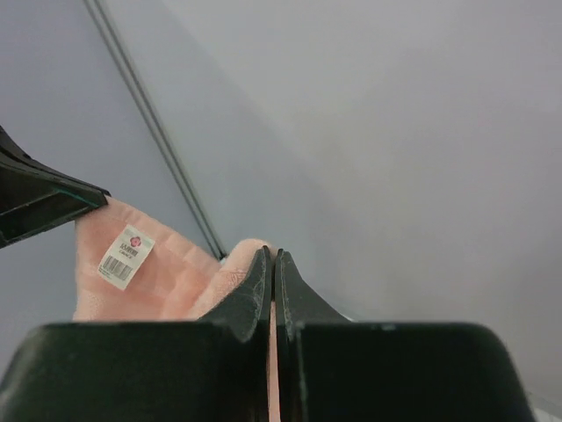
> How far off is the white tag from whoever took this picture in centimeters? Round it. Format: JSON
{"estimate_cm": 28}
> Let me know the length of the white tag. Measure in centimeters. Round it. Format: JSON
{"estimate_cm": 5}
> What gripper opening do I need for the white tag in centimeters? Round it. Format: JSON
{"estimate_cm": 3}
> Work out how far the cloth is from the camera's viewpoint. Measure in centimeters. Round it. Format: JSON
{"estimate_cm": 28}
